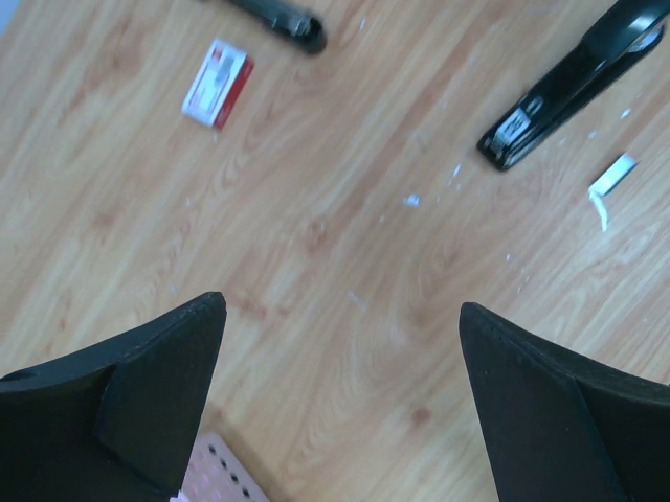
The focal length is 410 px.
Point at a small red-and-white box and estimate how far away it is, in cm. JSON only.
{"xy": [226, 67], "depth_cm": 36.0}
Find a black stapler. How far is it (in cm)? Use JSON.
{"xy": [629, 31], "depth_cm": 24.8}
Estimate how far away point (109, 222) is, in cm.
40.4
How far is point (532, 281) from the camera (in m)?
0.31
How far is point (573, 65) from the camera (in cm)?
26.2
